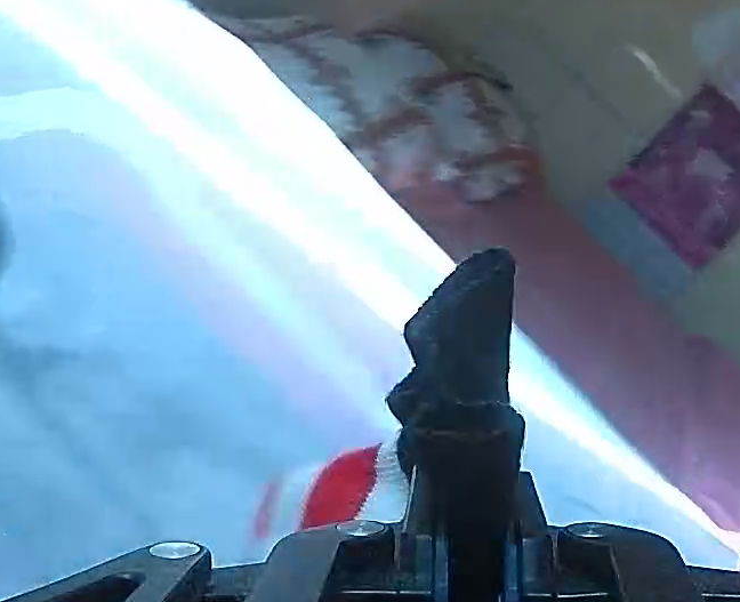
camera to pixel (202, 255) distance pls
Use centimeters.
32.0 cm
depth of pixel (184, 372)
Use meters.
0.264 m
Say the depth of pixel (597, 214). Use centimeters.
253.4 cm
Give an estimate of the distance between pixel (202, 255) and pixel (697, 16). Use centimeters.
233.3 cm
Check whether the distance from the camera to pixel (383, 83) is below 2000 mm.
yes
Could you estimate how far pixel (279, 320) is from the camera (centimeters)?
32.3 cm
